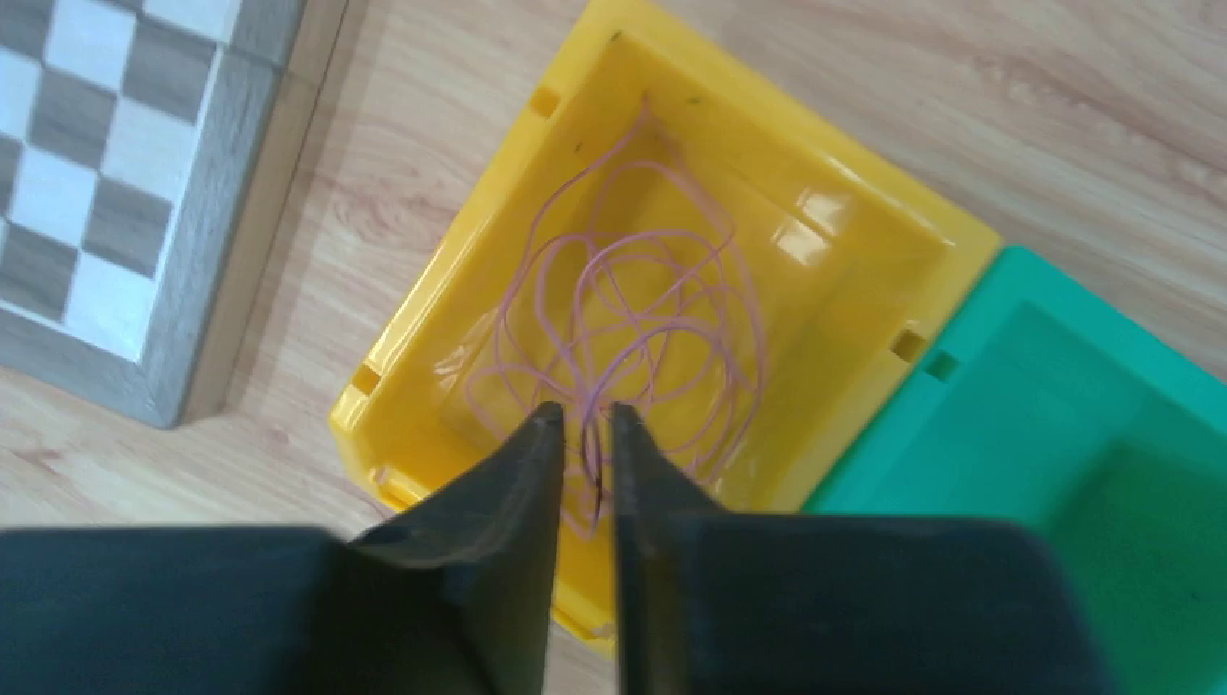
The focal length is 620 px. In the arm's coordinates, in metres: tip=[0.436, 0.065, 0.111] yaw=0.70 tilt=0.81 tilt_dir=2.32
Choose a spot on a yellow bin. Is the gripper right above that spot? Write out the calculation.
Yellow bin: pixel (828, 261)
Where the gripper would land: (607, 375)
Offset right in the picture ≈ 0.082 m
Offset up in the picture ≈ 0.042 m
Picture right, in the arm's axes = (cos(yaw), sin(yaw)) = (cos(0.70), sin(0.70)) = (0.765, 0.644)
Picture up, in the arm's axes = (-sin(yaw), cos(yaw)) = (-0.644, 0.765)
Move = offset right · picture right + offset up · picture up = 0.082 · (0.765, 0.644) + 0.042 · (-0.644, 0.765) = (0.036, 0.085) m
Goal = tip + move = (0.436, 0.065) + (0.036, 0.085) = (0.472, 0.150) m
Length of the move = √(0.036² + 0.085²) = 0.092 m
Lined up (within 0.02 m)? 0.092 ≥ 0.02, so no
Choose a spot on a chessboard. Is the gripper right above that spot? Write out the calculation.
Chessboard: pixel (142, 80)
Where the gripper would land: (607, 375)
Offset right in the picture ≈ -0.165 m
Offset up in the picture ≈ 0.109 m
Picture right, in the arm's axes = (cos(yaw), sin(yaw)) = (cos(0.70), sin(0.70)) = (0.765, 0.644)
Picture up, in the arm's axes = (-sin(yaw), cos(yaw)) = (-0.644, 0.765)
Move = offset right · picture right + offset up · picture up = -0.165 · (0.765, 0.644) + 0.109 · (-0.644, 0.765) = (-0.196, -0.023) m
Goal = tip + move = (0.436, 0.065) + (-0.196, -0.023) = (0.240, 0.042) m
Length of the move = √((-0.196)² + (-0.023)²) = 0.197 m
Lined up (within 0.02 m)? 0.197 ≥ 0.02, so no
